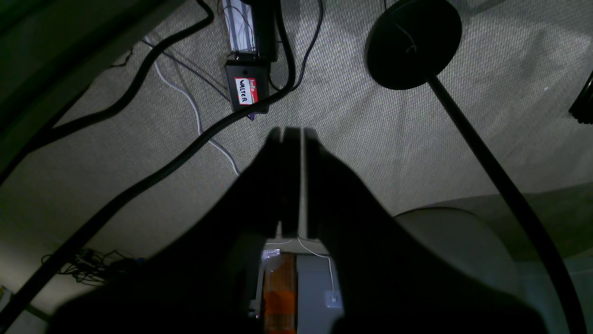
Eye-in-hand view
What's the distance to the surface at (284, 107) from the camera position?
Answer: 0.624m
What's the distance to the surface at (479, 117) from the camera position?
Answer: 0.641m
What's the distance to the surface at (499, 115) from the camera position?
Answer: 0.636m
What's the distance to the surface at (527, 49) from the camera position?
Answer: 0.520m
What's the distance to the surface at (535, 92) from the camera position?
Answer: 0.589m
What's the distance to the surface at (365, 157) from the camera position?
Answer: 0.739m
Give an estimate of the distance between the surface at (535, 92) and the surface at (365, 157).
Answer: 0.418m
